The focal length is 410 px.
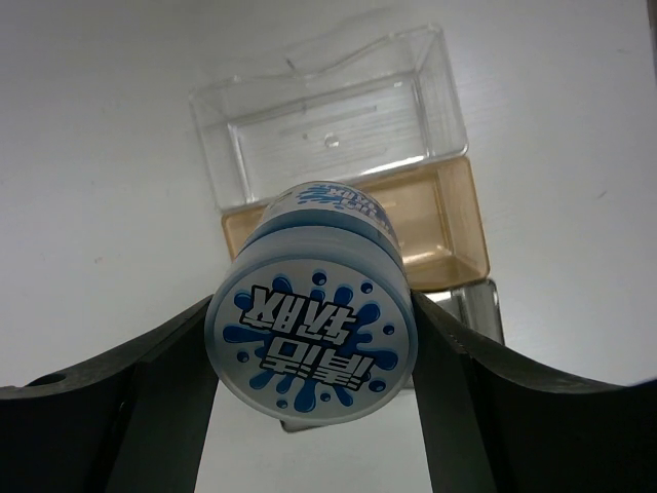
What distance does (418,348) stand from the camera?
12.1 cm

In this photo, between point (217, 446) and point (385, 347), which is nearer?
point (385, 347)

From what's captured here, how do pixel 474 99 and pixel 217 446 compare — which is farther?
pixel 217 446

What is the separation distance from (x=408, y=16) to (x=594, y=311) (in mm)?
278

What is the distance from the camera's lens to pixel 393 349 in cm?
11.8

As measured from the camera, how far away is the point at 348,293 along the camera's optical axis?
0.365ft

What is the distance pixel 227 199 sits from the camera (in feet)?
1.063

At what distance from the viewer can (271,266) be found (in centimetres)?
10.9

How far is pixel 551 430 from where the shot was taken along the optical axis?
0.051 m

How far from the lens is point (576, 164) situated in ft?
1.031

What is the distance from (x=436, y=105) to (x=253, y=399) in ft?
0.856

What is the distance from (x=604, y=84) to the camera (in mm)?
306

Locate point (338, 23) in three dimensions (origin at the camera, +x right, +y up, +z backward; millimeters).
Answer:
(6, 170, -303)

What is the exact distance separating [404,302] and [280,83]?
0.250 m

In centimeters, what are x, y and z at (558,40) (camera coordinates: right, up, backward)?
(17.2, 15.7, -30.1)

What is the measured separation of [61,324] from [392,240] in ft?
1.076

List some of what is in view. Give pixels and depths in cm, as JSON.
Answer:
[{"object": "organizer box", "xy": [329, 124], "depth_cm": 31.4}, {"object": "patterned tub", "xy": [312, 330], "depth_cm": 11.7}]

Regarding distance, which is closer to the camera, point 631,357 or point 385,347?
point 385,347
